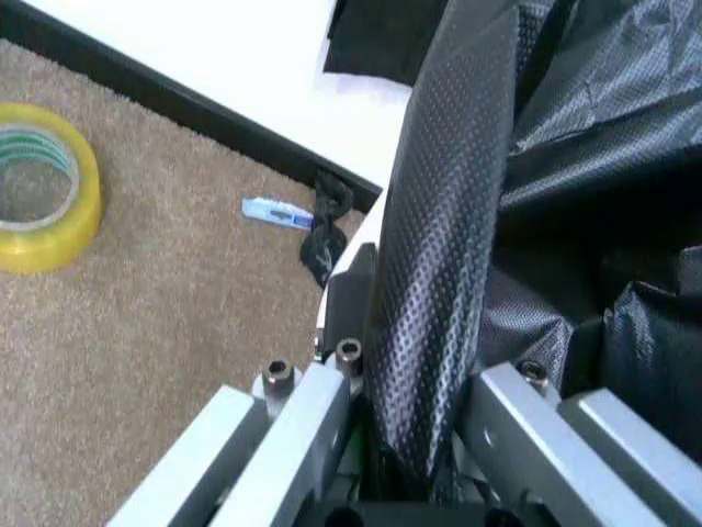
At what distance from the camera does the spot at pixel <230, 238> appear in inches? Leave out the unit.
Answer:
18.4
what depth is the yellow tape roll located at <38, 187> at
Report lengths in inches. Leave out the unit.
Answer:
15.0
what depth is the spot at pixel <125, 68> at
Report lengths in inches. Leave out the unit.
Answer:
16.5
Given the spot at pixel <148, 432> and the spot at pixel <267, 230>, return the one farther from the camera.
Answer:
spot at pixel <267, 230>
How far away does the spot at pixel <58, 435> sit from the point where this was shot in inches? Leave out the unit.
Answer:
13.1
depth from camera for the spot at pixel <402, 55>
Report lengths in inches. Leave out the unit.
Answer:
13.2
